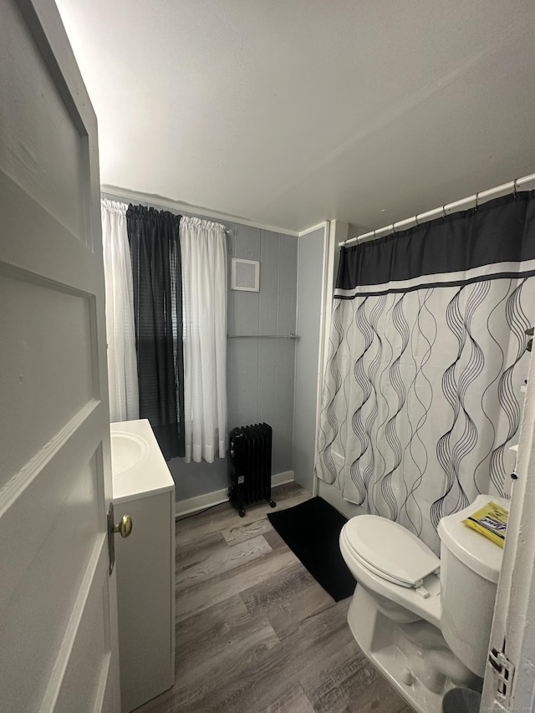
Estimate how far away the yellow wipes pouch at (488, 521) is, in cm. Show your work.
Opposite edges: (463, 519), (504, 544)
Physical size ≈ 15.0 cm
Apparent size = sqrt((504 - 463)^2 + (544 - 519)^2) = 48 px
Focal length ≈ 260 px
Distance from the camera = focal length * physical size / apparent size = 260 * 15.0 / 48 = 81.2 cm
